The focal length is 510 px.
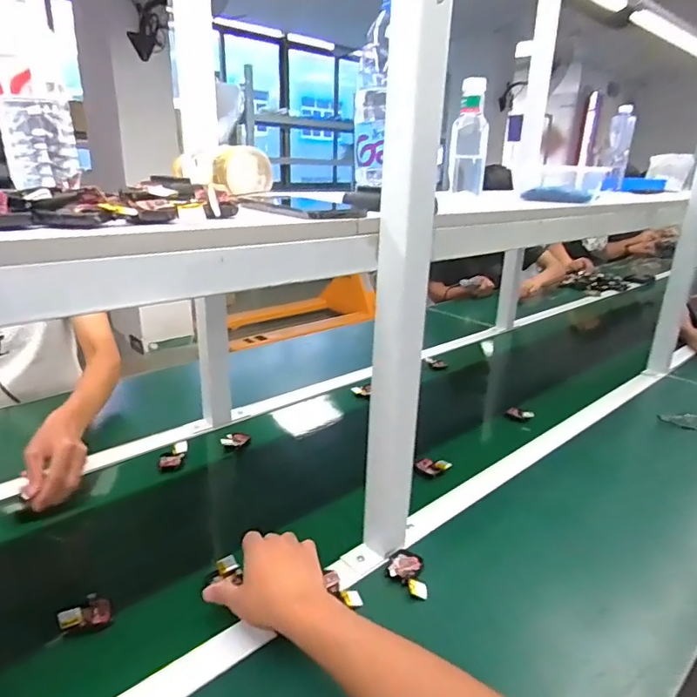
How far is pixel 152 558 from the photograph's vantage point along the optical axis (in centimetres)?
124.6

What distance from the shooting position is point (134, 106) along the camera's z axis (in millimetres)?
2311

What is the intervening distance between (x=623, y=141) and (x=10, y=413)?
152.4 cm

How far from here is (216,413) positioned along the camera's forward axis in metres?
0.913

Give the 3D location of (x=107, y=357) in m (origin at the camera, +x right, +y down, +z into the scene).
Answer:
(-0.451, 0.017, 0.956)

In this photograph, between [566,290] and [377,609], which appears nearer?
[377,609]

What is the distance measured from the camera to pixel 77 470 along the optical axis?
0.715 m

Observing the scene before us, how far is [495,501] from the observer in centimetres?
78.3

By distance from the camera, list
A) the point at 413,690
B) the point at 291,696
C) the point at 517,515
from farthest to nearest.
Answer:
the point at 517,515 → the point at 291,696 → the point at 413,690

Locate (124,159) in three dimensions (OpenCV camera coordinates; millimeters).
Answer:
(-1054, -890, 2395)

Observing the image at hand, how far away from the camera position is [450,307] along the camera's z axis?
1805mm

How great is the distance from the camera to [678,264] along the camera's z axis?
3.583 feet

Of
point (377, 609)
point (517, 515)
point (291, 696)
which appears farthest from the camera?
point (517, 515)

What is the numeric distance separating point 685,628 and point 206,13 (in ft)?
3.187

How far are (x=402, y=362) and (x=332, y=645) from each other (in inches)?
10.83

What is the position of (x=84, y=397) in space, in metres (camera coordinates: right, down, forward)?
(-0.433, 0.081, 0.838)

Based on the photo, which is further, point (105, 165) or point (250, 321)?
point (105, 165)

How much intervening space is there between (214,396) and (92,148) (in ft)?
7.039

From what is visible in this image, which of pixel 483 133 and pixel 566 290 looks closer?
pixel 483 133

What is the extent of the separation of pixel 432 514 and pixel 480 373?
40.39 inches

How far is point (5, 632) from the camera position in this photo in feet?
3.446

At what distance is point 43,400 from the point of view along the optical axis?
1.050 m

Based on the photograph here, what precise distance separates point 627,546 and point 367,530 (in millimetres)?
422
